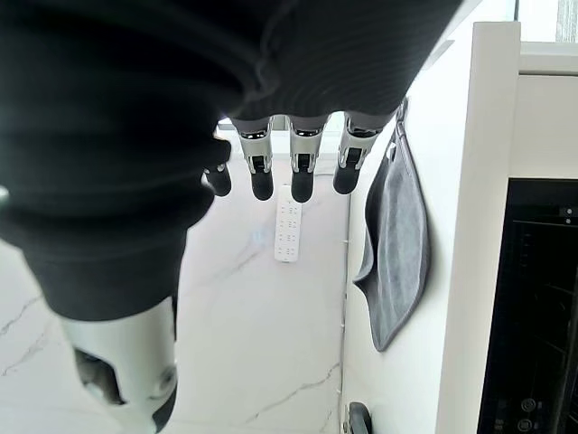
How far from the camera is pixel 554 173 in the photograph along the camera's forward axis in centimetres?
29.4

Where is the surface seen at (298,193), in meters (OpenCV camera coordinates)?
(0.015, -0.026, 0.180)

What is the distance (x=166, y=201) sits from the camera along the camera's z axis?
2.47 inches

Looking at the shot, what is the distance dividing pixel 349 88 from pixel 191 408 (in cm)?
110.7

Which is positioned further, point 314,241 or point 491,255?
point 314,241

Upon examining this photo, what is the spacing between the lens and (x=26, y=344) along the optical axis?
92.9cm

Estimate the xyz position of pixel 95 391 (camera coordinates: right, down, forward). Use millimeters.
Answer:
(-50, 44, 79)

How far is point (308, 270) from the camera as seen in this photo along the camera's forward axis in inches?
33.41

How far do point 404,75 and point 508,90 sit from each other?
27.2 cm

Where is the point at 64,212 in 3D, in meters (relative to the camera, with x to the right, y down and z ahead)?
(-0.041, -0.004, 0.055)

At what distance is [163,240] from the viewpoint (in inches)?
2.63

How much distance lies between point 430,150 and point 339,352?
70.1 cm

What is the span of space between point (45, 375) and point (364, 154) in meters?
1.25

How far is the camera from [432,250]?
0.32 metres

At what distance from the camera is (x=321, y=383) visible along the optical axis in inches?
34.97

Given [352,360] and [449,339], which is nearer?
[449,339]

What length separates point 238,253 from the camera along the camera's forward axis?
2.839ft

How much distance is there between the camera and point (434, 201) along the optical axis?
1.066ft

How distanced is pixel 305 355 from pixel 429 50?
91.7cm

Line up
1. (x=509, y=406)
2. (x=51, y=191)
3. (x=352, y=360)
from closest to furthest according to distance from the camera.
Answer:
(x=51, y=191)
(x=509, y=406)
(x=352, y=360)

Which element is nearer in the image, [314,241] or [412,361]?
[412,361]

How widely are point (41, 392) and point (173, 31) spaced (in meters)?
1.32

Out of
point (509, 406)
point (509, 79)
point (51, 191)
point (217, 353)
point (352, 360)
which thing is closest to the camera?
point (51, 191)
